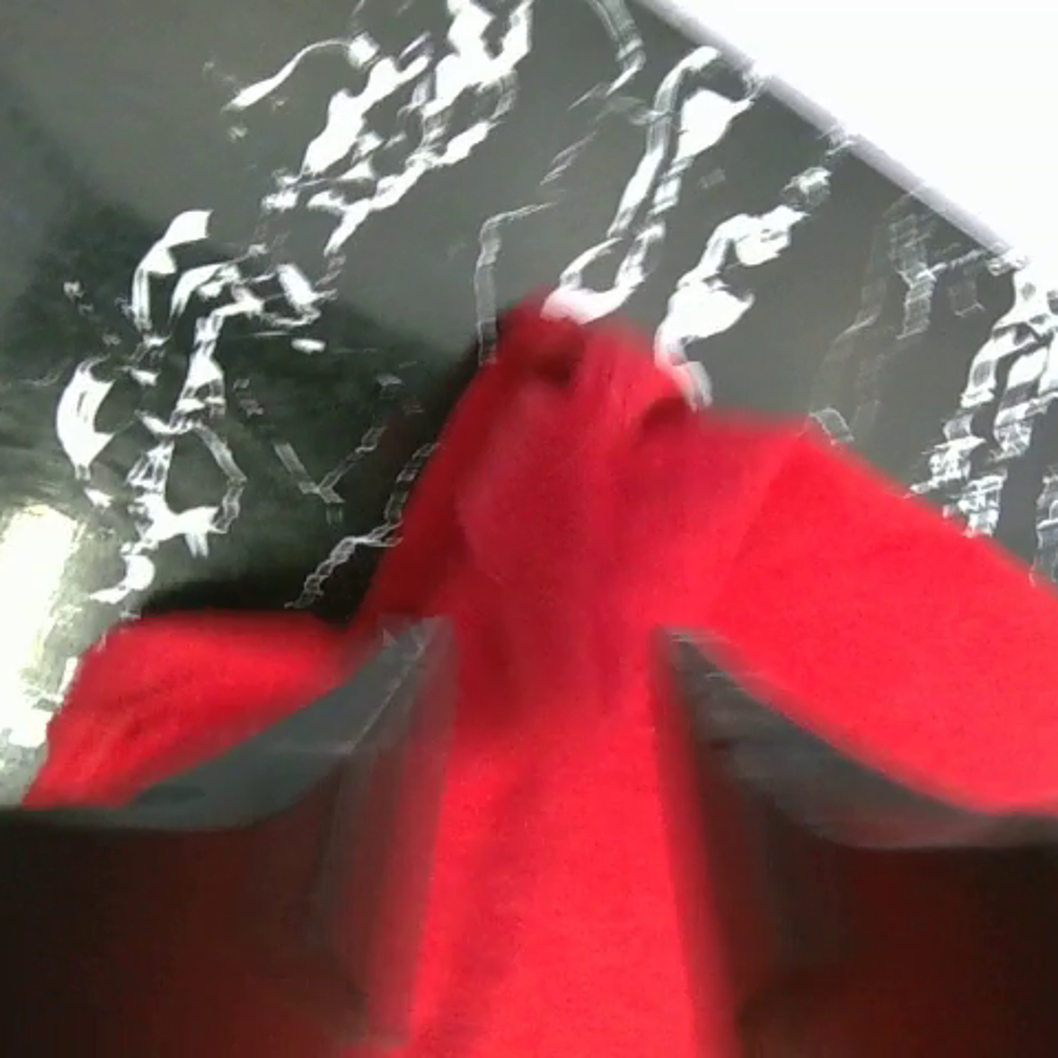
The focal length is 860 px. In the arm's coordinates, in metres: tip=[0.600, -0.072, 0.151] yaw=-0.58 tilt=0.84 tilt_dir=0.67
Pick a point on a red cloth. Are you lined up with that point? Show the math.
Red cloth: at (583, 508)
Going straight down, the gripper lands at: (425, 568)
Error right in the image ≈ 0.044 m
Error up in the image ≈ 0.018 m
Image right, in the arm's axes = (cos(yaw), sin(yaw)) = (cos(-0.58), sin(-0.58)) = (0.836, -0.548)
Image up, in the arm's axes = (-sin(yaw), cos(yaw)) = (0.548, 0.836)
Move = error right * image right + error up * image up = 0.044 * (0.836, -0.548) + 0.018 * (0.548, 0.836) = (0.047, -0.009) m
New position = tip + move = (0.600, -0.072) + (0.047, -0.009) = (0.647, -0.081) m
Length of the move = sqrt(0.047^2 + (-0.009)^2) = 0.048 m
Lined up (within 0.02 m)? 0.048 >= 0.02, so no
